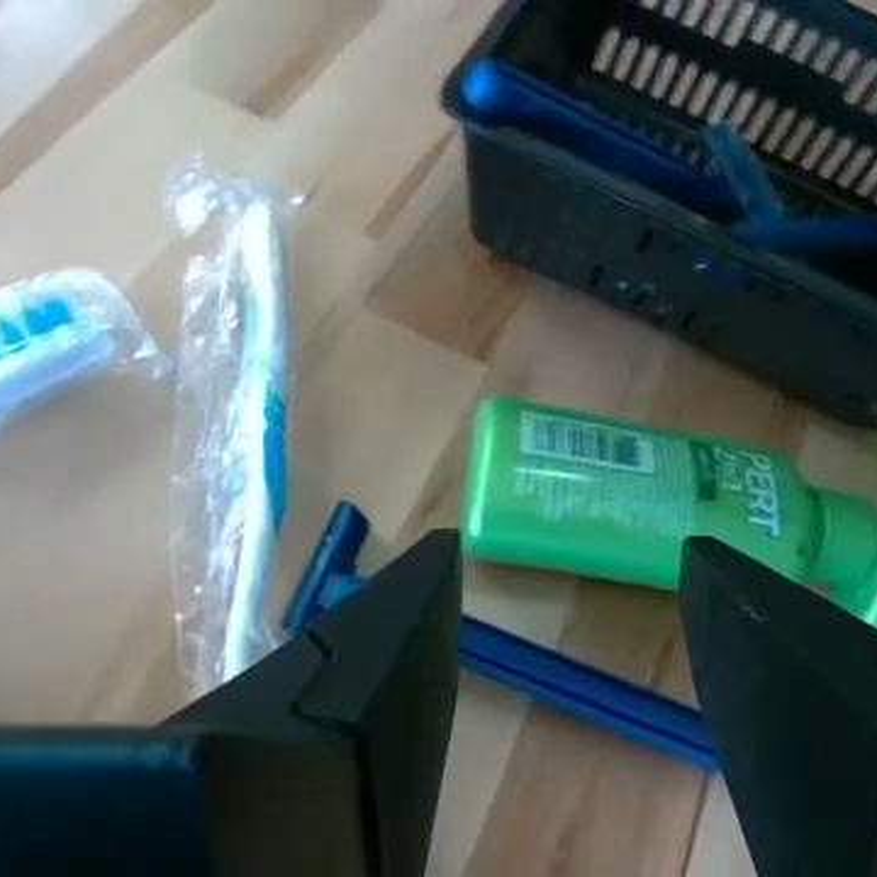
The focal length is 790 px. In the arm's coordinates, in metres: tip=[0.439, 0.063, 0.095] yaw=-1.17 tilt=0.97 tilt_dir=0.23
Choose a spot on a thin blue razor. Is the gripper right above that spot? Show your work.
Thin blue razor: pixel (571, 695)
Going straight down, the gripper lands at: (467, 724)
Offset right in the image: about 0.021 m
Offset up in the image: about 0.005 m
Image right, in the arm's axes = (cos(yaw), sin(yaw)) = (cos(-1.17), sin(-1.17)) = (0.390, -0.921)
Image up, in the arm's axes = (-sin(yaw), cos(yaw)) = (0.921, 0.390)
Move = offset right * image right + offset up * image up = 0.021 * (0.390, -0.921) + 0.005 * (0.921, 0.390) = (0.013, -0.017) m
Goal = tip + move = (0.439, 0.063) + (0.013, -0.017) = (0.452, 0.046) m
Length of the move = sqrt(0.013^2 + (-0.017)^2) = 0.021 m
Lined up (within 0.02 m)? 0.021 >= 0.02, so no
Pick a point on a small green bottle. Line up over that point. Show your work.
Small green bottle: pixel (693, 510)
Going straight down, the gripper lands at: (467, 724)
Offset right in the image: about 0.044 m
Offset up in the image: about 0.042 m
Image right, in the arm's axes = (cos(yaw), sin(yaw)) = (cos(-1.17), sin(-1.17)) = (0.390, -0.921)
Image up, in the arm's axes = (-sin(yaw), cos(yaw)) = (0.921, 0.390)
Move = offset right * image right + offset up * image up = 0.044 * (0.390, -0.921) + 0.042 * (0.921, 0.390) = (0.056, -0.024) m
Goal = tip + move = (0.439, 0.063) + (0.056, -0.024) = (0.495, 0.039) m
Length of the move = sqrt(0.056^2 + (-0.024)^2) = 0.061 m
Lined up before the move (within 0.02 m)? 0.061 >= 0.02, so no
